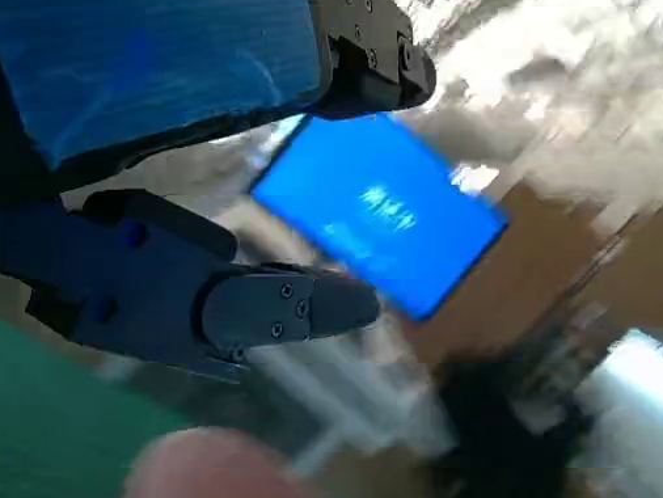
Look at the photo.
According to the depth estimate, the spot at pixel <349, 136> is 1.33m from the camera.
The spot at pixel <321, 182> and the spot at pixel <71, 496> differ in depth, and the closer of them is the spot at pixel <71, 496>.
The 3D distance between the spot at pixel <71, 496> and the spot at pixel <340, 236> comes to 1.01m.
